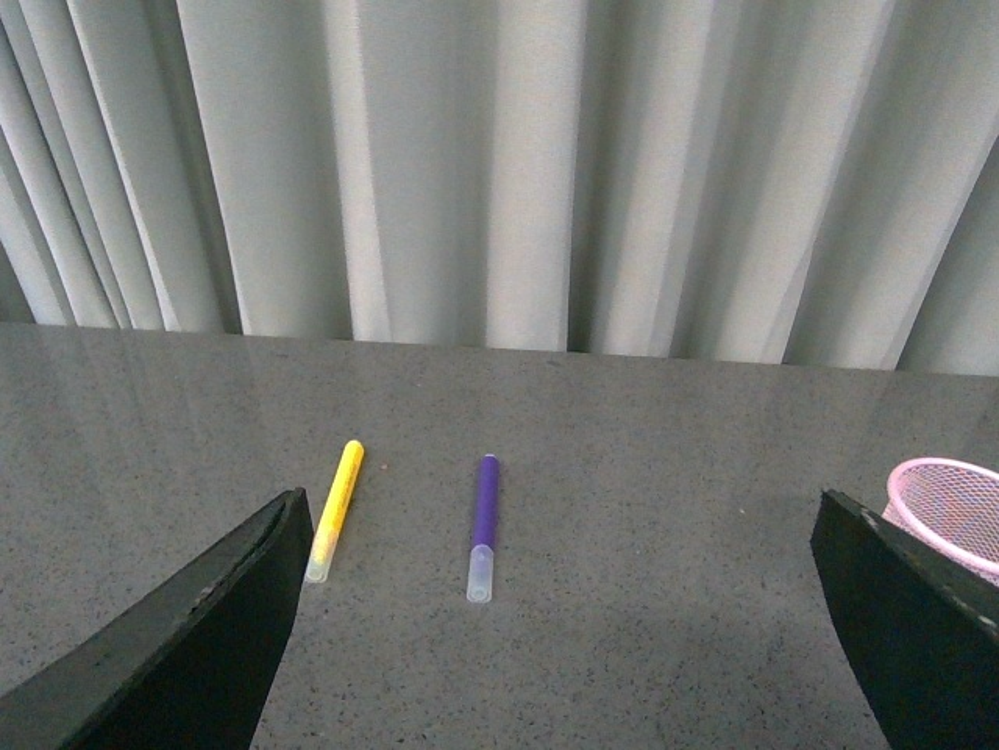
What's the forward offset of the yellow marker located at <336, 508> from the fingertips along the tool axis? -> 25.6 centimetres
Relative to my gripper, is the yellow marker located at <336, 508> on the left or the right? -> left
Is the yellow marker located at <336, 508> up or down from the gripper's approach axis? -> down
